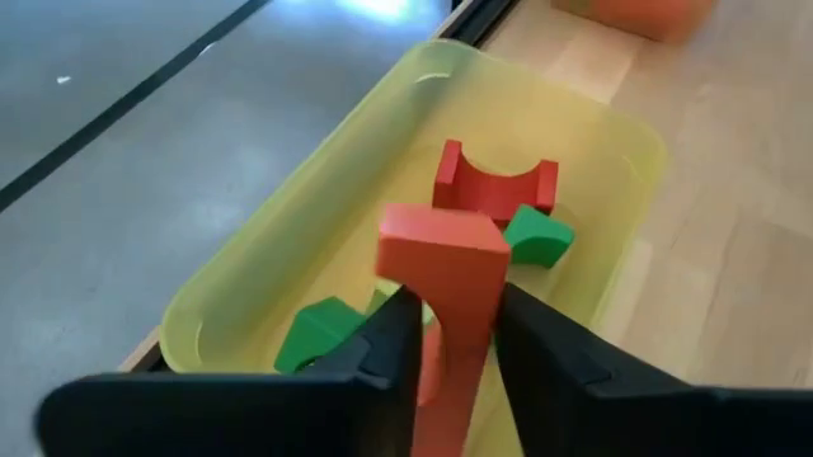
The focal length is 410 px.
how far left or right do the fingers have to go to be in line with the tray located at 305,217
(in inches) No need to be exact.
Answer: left by 2 inches
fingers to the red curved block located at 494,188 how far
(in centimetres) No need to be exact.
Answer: 12 centimetres
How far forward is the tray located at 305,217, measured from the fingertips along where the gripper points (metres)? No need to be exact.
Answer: 0.07 metres
